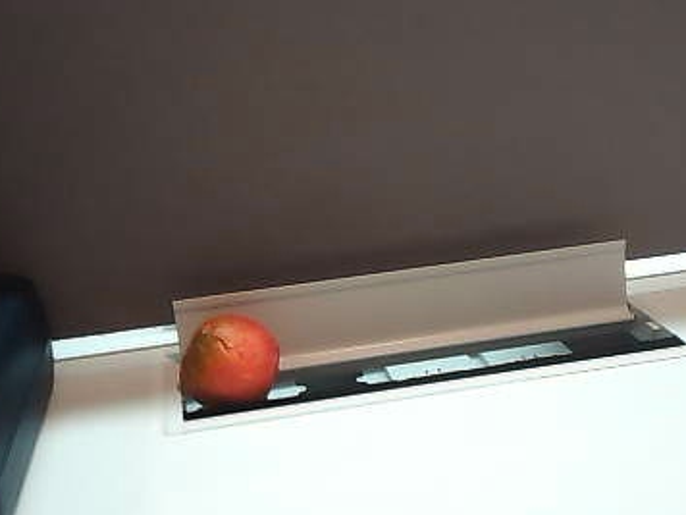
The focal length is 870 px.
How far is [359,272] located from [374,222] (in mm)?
45

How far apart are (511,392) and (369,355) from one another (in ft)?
0.413

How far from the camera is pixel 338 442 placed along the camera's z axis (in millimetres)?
559

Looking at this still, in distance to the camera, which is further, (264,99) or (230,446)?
(264,99)

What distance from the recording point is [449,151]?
2.318 feet

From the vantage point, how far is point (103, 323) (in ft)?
2.306

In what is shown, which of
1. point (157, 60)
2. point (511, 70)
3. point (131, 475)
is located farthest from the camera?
point (511, 70)

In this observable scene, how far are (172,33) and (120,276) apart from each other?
0.628 feet

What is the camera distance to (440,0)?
0.666m

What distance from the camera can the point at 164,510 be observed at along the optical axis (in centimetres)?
50.0

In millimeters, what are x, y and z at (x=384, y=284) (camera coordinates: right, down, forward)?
(33, 22, 697)

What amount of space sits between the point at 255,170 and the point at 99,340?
0.197 metres

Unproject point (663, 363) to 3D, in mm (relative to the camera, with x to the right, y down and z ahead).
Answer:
(230, 76, 629)

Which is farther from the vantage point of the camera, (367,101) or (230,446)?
(367,101)

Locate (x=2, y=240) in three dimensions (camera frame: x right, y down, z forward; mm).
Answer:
(-260, -13, 666)

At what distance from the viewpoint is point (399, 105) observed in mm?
687

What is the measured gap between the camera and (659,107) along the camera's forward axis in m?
0.726

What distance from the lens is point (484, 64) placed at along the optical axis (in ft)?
2.259

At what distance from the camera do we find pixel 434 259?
0.736 metres

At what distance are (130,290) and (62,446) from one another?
0.503 ft

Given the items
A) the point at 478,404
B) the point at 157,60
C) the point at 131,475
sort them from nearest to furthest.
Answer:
the point at 131,475, the point at 478,404, the point at 157,60

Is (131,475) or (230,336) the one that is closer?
(131,475)

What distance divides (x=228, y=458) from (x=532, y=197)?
34.4cm
